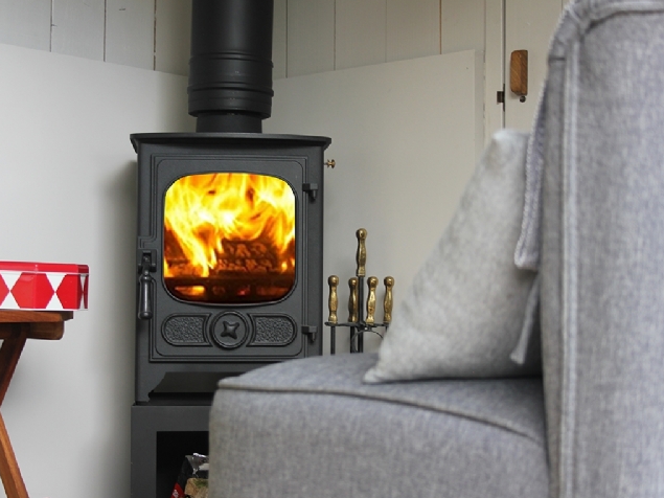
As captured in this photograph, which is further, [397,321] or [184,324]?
[184,324]

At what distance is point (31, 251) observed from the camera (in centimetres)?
273

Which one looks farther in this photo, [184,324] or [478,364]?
[184,324]

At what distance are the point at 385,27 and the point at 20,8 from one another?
1171 mm

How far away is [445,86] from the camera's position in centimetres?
281

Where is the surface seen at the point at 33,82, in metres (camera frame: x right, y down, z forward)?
(-0.91, -0.51, 2.75)

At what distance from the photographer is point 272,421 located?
1.00 metres

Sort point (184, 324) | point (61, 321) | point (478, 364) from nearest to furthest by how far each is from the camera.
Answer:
point (478, 364), point (61, 321), point (184, 324)

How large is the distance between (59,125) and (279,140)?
770 mm

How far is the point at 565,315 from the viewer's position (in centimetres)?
82

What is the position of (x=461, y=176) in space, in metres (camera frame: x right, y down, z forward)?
(0.40, -0.22, 2.77)

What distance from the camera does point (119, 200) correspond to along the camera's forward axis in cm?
293

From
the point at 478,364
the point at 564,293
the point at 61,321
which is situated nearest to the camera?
the point at 564,293

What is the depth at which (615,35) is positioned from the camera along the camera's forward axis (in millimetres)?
794

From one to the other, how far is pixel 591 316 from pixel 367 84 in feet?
7.40

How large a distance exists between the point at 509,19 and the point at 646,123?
6.72 ft

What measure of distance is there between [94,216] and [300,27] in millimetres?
1003

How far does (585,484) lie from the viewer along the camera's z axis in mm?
807

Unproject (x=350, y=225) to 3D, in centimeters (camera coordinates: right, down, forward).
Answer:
(6, -8, 298)

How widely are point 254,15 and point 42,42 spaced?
707 millimetres

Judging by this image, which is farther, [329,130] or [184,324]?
[329,130]

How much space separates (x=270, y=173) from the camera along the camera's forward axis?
99.6 inches

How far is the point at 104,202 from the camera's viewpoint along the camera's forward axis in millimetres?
2897
